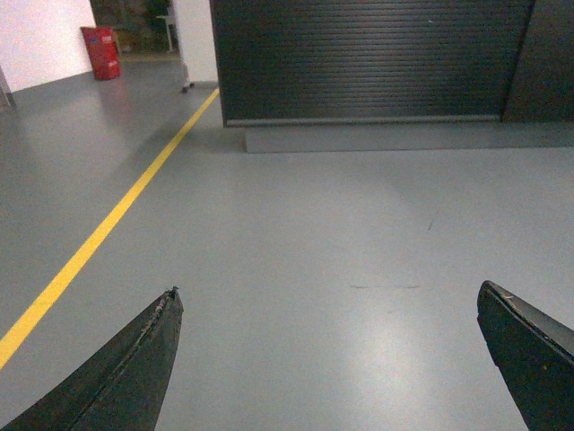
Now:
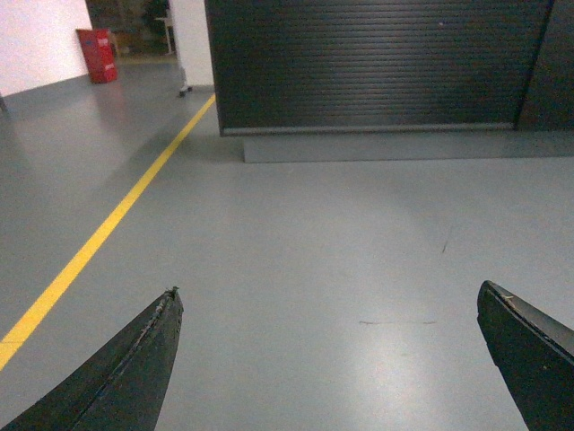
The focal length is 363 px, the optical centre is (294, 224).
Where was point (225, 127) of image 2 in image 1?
[228, 118]
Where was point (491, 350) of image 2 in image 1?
on the gripper
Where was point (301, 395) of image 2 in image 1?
[301, 365]
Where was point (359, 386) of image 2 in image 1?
[354, 357]
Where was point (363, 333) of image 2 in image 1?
[359, 310]
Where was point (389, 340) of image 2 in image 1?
[383, 317]
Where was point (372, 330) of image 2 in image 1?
[367, 308]
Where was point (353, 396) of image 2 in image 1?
[349, 366]
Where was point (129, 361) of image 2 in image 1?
on the gripper
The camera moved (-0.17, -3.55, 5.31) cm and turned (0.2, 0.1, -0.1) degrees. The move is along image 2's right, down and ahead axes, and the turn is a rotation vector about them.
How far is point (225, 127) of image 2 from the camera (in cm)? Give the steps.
Match in image 1: (228, 118)
Lens distortion: small
Without the rotation = (228, 118) rotated by (-0.2, -0.1, 0.1) degrees = (228, 119)
Shift in y = 119 - 127 = -8 px, too small to triangulate
Depth ≈ 171.7 cm
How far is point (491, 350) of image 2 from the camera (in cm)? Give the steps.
Match in image 1: it moves with the camera, so can't triangulate
Depth ≈ 9.2 cm
